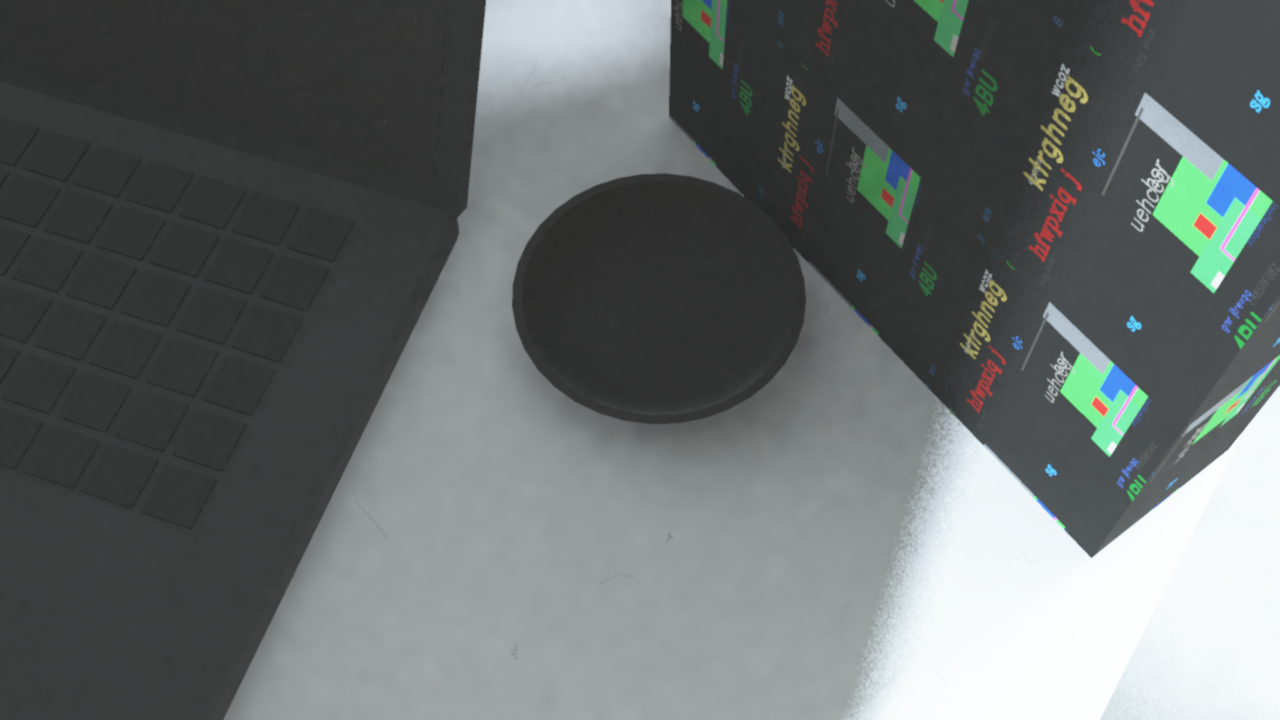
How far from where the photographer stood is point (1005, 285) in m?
0.383

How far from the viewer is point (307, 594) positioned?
421mm

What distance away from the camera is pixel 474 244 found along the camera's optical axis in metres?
0.479

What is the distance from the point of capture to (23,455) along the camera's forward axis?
0.430m

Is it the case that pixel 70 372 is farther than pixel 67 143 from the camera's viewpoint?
No

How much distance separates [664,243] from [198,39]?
0.526 feet

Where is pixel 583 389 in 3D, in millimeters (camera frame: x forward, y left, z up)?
(437, 17, -9)

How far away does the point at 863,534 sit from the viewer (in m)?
0.429

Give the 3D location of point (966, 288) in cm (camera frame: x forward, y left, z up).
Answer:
(40.0, -8.8, 1.9)

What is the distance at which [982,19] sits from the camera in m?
0.330

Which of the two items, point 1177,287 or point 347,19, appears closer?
point 1177,287

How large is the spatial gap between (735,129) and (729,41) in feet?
0.119

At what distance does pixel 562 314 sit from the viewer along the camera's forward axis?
0.458 metres

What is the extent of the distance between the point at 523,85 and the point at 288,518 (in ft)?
0.582

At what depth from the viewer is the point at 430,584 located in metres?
0.423

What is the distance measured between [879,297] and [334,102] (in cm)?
18.0

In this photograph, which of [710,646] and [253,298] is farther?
[253,298]

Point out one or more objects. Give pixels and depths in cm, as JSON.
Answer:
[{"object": "bowl", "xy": [658, 298], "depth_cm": 46.4}]
